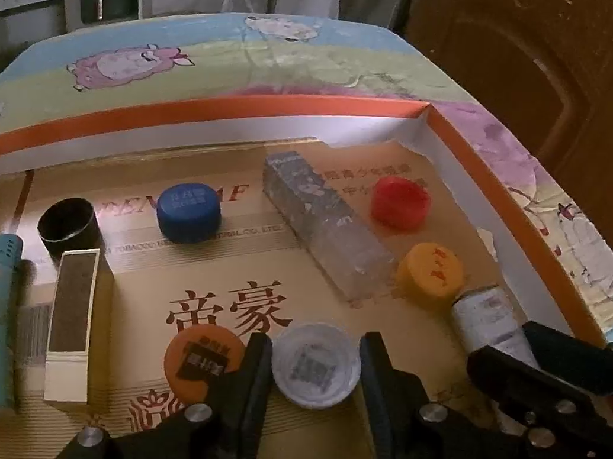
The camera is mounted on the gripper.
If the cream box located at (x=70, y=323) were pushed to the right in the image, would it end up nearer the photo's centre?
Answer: yes
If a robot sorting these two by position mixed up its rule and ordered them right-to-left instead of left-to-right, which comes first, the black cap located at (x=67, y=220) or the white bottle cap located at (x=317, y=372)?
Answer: the white bottle cap
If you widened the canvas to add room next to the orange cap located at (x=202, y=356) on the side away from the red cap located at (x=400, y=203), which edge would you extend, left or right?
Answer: left
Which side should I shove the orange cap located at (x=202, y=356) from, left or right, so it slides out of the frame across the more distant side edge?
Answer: left
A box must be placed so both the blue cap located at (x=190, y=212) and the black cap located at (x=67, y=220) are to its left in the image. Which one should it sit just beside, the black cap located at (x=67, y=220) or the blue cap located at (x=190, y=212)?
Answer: the blue cap
